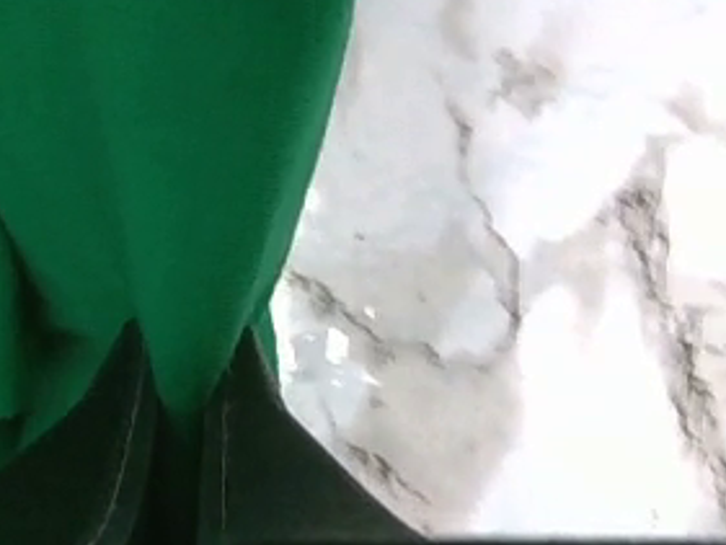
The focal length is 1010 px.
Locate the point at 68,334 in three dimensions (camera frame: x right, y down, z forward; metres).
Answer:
(-0.047, 0.010, 0.156)

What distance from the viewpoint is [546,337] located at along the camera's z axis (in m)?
0.236

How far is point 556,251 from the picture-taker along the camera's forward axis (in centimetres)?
23.3

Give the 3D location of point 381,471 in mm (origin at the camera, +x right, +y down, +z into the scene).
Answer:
(3, 43, 224)

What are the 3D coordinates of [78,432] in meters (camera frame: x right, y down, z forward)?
(-0.028, 0.016, 0.098)

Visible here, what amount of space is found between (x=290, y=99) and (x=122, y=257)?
0.096 feet

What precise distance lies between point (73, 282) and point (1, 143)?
2.3cm

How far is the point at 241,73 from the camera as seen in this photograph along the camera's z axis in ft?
0.370

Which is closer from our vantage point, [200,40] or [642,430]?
[200,40]

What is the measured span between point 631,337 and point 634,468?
0.033 m

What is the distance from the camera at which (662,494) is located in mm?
259

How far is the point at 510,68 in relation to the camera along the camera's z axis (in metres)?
0.220

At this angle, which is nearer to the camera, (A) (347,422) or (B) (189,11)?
(B) (189,11)

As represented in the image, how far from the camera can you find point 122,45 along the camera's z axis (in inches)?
4.46

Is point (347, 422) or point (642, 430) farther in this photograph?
point (642, 430)

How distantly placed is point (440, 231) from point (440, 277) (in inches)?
0.40

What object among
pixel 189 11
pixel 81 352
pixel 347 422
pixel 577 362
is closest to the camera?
pixel 189 11

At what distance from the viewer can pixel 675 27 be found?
23.6 centimetres

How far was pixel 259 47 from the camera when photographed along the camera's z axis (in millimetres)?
113

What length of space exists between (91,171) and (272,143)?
26 millimetres

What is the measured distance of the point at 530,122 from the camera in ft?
0.737

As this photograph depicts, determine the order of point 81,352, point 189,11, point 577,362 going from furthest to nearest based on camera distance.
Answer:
point 577,362 → point 81,352 → point 189,11

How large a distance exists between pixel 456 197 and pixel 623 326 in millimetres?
56
